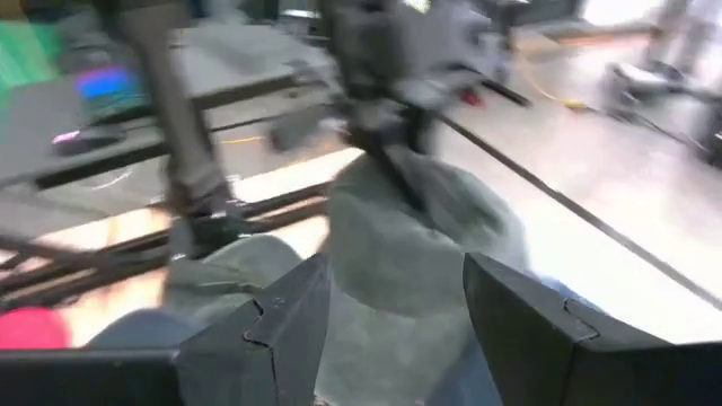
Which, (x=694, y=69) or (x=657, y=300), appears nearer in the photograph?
(x=657, y=300)

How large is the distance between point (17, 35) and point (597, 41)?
529.4 centimetres

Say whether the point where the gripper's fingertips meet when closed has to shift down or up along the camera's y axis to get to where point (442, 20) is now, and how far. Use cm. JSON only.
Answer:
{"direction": "up", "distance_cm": 12.0}

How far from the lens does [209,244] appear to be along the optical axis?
1.963ft

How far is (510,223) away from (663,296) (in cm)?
173.0

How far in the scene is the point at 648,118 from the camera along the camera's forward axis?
2.699 metres

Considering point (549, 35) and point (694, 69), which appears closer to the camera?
point (694, 69)

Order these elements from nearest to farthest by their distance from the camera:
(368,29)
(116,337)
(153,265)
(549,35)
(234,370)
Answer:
(234,370) < (368,29) < (116,337) < (153,265) < (549,35)

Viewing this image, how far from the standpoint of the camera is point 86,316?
535 mm

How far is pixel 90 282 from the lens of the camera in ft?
1.861

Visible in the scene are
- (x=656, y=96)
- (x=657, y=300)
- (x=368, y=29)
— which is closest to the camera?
(x=368, y=29)

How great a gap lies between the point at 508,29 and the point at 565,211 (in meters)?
1.840

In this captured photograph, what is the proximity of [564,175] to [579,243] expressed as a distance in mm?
608

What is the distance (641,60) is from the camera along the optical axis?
3142 mm

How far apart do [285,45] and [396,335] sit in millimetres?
1007

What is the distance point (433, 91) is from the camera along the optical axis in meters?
0.250

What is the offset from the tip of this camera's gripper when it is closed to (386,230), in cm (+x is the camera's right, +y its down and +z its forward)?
(0.4, 0.3, 17.0)

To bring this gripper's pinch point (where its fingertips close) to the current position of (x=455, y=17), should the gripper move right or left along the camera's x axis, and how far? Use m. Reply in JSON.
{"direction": "right", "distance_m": 0.039}

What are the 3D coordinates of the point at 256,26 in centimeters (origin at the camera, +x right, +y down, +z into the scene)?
(-37.7, -60.1, 123.4)

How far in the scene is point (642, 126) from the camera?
2646mm

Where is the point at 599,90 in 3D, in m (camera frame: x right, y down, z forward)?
(2.009, -0.972, 3.128)

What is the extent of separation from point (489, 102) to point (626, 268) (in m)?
1.879

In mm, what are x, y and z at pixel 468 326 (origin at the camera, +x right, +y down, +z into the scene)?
(79, 96, 282)

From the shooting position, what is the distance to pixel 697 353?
0.039 m

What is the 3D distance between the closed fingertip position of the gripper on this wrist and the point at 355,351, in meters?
0.175

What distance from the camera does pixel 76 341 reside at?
1.654 feet
